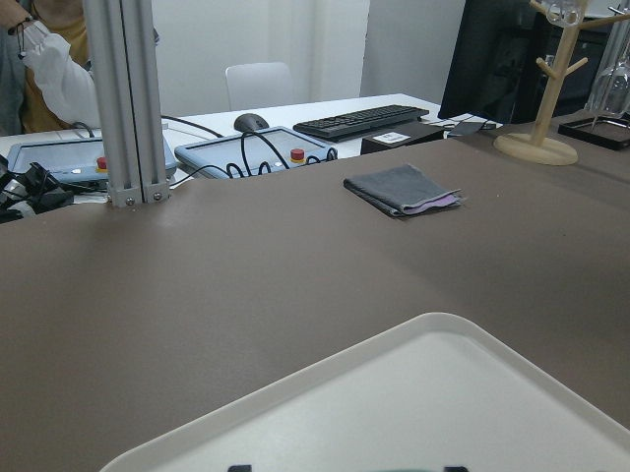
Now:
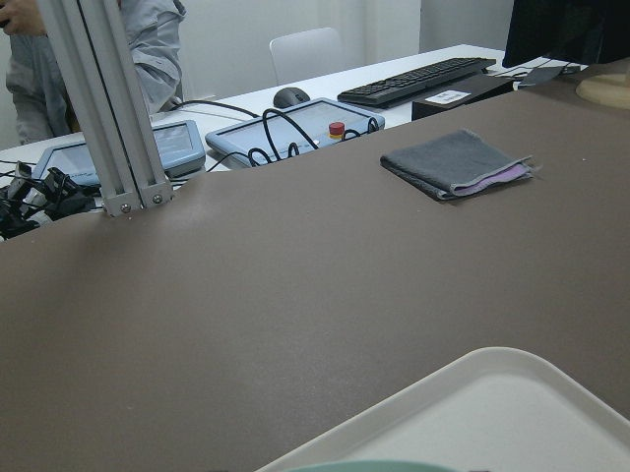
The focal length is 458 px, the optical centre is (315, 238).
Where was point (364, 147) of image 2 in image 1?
[328, 171]
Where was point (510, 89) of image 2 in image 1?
[441, 137]
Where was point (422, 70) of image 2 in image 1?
[367, 112]
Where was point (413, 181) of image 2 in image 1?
[371, 200]
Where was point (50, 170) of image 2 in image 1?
[32, 165]
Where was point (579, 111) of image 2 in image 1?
[495, 159]
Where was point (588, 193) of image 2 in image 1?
[500, 219]
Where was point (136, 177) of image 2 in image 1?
[142, 175]
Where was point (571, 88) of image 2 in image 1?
[489, 141]
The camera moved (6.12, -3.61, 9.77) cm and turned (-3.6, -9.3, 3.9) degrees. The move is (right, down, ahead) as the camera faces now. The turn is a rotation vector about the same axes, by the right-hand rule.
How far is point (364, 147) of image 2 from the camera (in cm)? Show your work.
Same point in image 1: (328, 171)
Lens distortion: small
Without the rotation = (328, 171) rotated by (3.6, 9.3, -3.9) degrees = (398, 136)
Parallax in x = 398 − 364 = 34 px
Pixels from centre = 398 − 315 = 83 px
Depth = (focal length × move right − pixels from centre × move ahead) / parallax = (458 × 6.12 − 83 × 9.77) / 34 = (2802.96 − 810.91) / 34 = 1992.05 / 34 = 58.6 cm
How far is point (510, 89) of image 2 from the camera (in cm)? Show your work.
Same point in image 1: (441, 137)
Lens distortion: small
Without the rotation = (441, 137) rotated by (3.6, 9.3, -3.9) degrees = (519, 87)
Parallax in x = 519 − 510 = 9 px, too small to triangulate
Depth ≈ 91.6 cm
